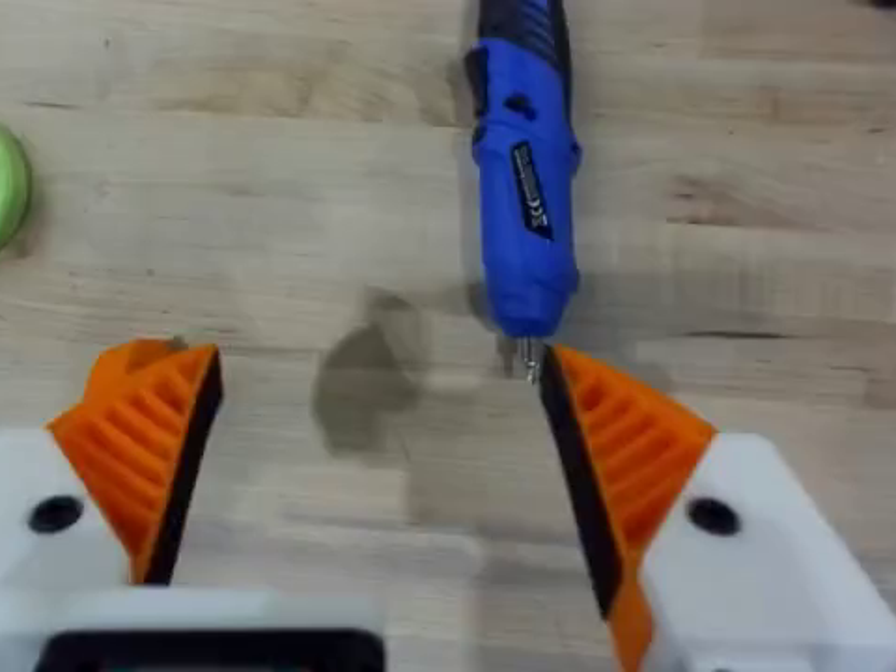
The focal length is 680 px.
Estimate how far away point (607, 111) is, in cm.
37.9
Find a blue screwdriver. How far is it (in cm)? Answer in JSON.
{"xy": [519, 58], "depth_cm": 34.4}
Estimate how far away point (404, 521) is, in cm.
38.6
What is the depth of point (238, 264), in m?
0.39
